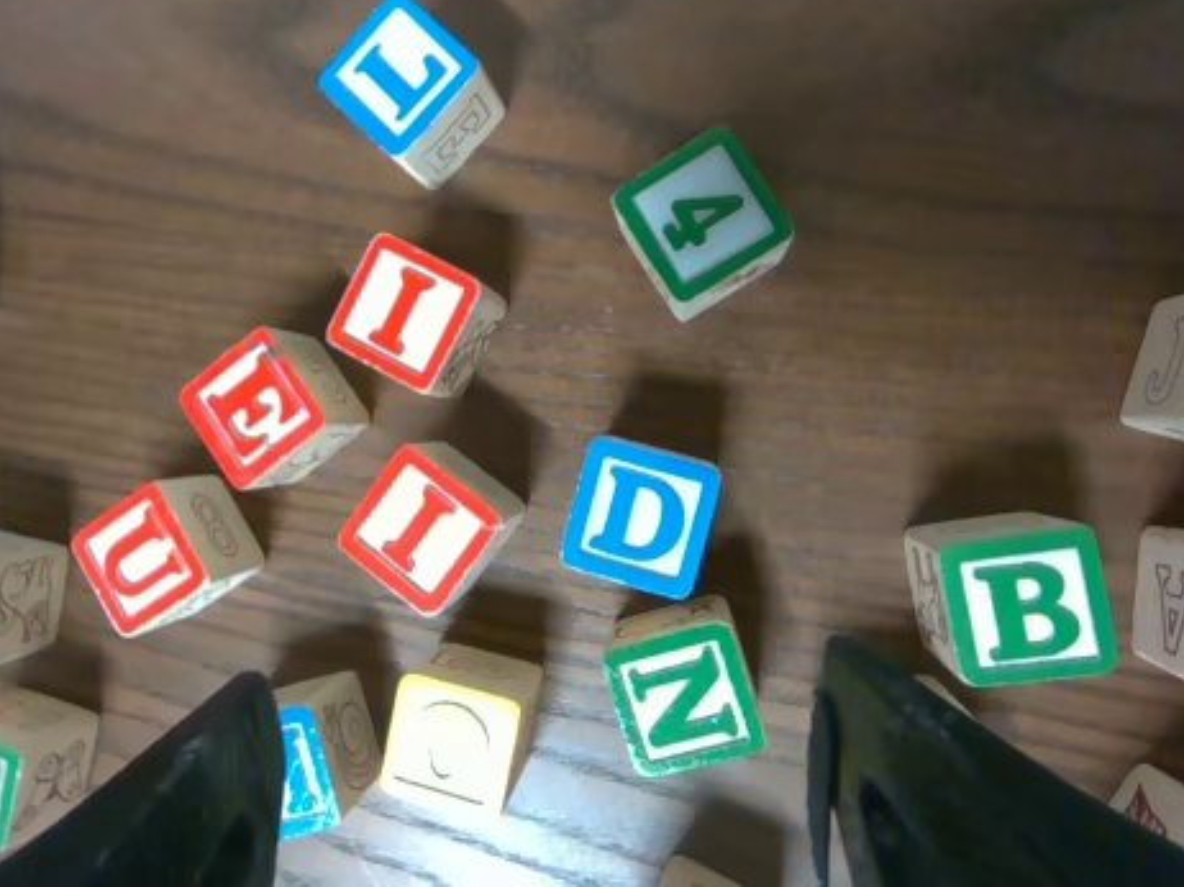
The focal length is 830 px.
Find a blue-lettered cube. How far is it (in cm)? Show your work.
Location: (408, 83)
Endpoints: (353, 34), (474, 145)
Apparent size = sqrt((474 - 353)**2 + (145 - 34)**2) = 164 px
True size ~ 3.9 cm
Distance = focal length * true size / apparent size = 830 * 3.9 / 164 = 19.7 cm
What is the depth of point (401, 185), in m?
0.227
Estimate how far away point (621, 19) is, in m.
0.216
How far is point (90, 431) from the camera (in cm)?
24.5
